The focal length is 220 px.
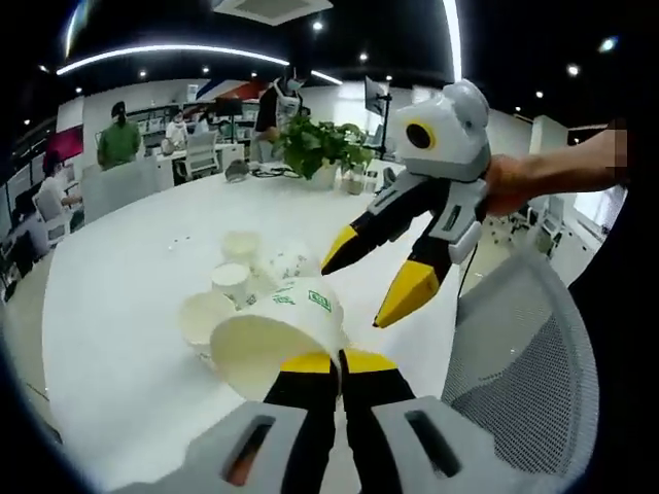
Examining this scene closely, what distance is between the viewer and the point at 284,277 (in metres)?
0.319

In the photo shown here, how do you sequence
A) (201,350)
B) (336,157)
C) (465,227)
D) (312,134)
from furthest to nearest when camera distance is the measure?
1. (336,157)
2. (312,134)
3. (201,350)
4. (465,227)

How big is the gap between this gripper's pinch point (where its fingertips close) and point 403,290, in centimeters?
5.1

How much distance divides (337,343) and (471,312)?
0.361 m

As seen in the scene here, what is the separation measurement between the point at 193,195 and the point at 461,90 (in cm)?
94.1

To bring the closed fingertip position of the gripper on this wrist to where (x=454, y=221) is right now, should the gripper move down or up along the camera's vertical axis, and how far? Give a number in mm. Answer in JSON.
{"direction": "up", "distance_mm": 68}

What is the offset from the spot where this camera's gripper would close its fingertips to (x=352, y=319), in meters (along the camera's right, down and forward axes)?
(0.030, 0.059, 0.193)

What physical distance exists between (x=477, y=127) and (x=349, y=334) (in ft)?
0.949

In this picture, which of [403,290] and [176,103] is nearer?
[403,290]

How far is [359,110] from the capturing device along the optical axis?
14.904 feet

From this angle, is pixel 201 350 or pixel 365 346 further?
pixel 365 346

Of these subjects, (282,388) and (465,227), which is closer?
(282,388)

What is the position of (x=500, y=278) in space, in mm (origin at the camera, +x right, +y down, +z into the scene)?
(300, 56, 308)

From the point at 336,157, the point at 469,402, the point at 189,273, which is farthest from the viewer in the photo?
the point at 336,157

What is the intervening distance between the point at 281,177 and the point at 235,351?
3.358ft

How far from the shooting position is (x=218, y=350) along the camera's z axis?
0.094m

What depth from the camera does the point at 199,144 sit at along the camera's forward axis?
228.9 cm

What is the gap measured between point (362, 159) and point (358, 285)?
1.968ft

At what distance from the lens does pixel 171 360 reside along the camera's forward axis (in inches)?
7.95

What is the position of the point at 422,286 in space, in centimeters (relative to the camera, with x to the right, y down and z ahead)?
(5.4, 2.4, 12.5)

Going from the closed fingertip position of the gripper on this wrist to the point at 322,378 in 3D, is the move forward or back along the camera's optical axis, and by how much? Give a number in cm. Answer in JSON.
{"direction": "back", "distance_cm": 5.0}

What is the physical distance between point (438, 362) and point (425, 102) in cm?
31.0

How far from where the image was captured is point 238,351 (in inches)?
3.72

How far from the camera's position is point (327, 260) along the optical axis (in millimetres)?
194

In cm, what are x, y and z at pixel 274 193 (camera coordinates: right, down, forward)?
(-22.9, -20.3, 78.8)

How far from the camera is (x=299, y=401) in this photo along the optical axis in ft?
0.197

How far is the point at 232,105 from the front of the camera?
331.3 cm
